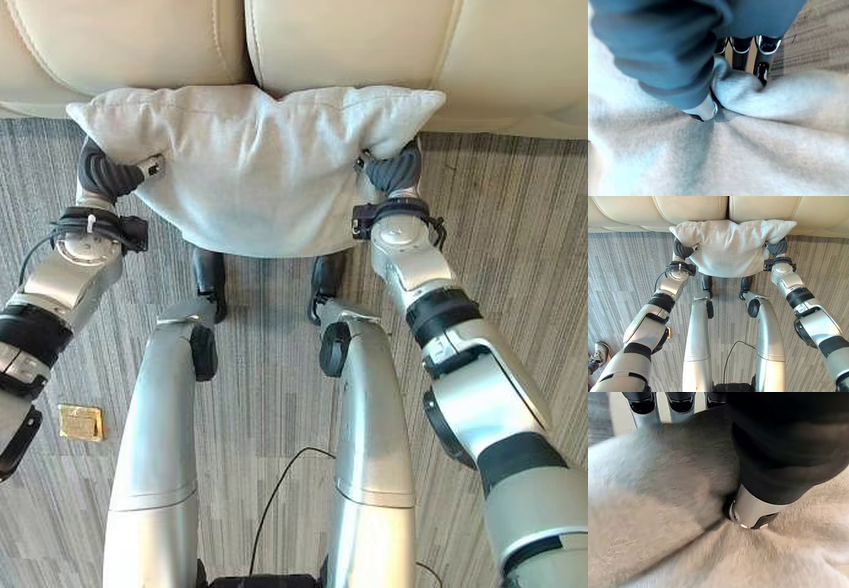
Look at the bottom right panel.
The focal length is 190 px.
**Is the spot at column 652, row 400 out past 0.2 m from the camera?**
nope

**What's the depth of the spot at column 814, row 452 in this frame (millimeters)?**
53

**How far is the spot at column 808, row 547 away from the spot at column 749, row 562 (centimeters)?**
3.3

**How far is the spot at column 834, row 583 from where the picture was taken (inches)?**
3.9

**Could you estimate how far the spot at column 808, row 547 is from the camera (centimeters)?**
10.4

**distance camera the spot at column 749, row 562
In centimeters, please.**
9.5

